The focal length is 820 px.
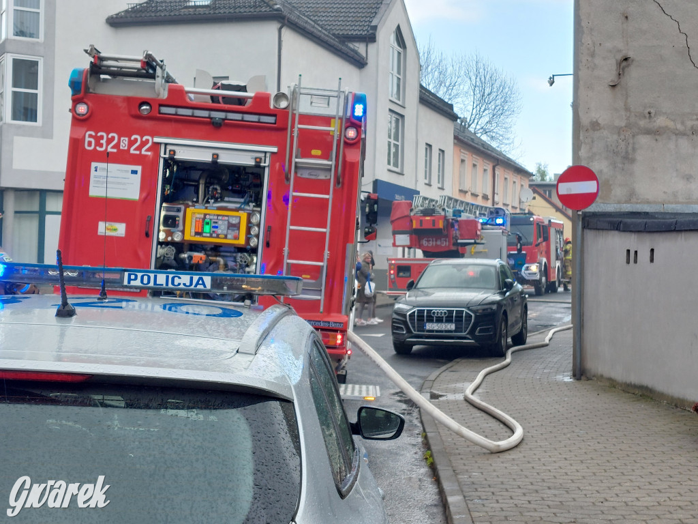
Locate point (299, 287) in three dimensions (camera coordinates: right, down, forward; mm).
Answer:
(-209, 108, 3484)

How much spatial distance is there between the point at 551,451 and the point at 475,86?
55.4 m

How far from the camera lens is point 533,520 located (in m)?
5.05

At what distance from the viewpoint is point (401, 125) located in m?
33.9

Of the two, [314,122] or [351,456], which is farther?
[314,122]

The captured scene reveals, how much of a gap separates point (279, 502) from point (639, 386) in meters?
8.47

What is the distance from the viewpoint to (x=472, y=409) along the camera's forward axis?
8.90 m

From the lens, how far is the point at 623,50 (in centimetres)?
1098

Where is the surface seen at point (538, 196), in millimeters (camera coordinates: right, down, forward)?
(17962, -6181, 78188)

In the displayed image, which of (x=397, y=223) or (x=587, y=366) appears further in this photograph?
(x=397, y=223)

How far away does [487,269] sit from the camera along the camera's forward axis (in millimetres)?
15258

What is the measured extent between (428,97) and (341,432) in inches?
1418

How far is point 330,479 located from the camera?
216 cm

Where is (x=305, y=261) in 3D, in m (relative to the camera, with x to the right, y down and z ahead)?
(-0.44, 0.00, 8.23)

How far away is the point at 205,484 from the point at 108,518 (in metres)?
0.23

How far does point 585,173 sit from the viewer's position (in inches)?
410

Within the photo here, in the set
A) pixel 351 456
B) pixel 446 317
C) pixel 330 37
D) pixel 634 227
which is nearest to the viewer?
pixel 351 456

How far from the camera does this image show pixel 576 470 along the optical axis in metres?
6.26

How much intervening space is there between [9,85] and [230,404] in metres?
25.8

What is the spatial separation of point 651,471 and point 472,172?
41070mm

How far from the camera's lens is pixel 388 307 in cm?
2695

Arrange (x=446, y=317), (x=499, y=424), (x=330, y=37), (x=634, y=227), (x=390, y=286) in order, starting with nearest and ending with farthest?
1. (x=499, y=424)
2. (x=634, y=227)
3. (x=446, y=317)
4. (x=390, y=286)
5. (x=330, y=37)

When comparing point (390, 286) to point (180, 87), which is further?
point (390, 286)
